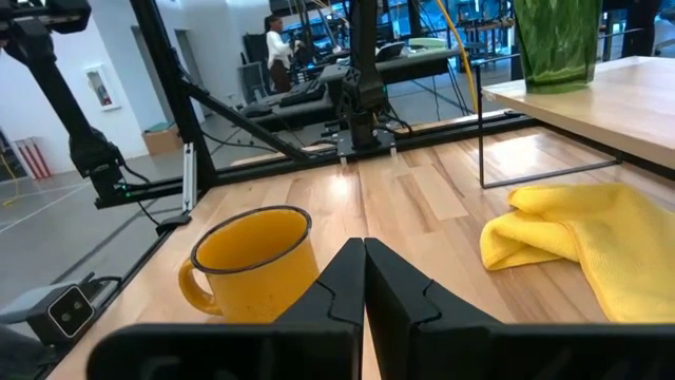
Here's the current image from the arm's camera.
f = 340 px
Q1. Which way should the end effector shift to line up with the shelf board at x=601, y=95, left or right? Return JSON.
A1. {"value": "right"}

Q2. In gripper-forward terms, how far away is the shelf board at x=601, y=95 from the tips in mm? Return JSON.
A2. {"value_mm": 229}

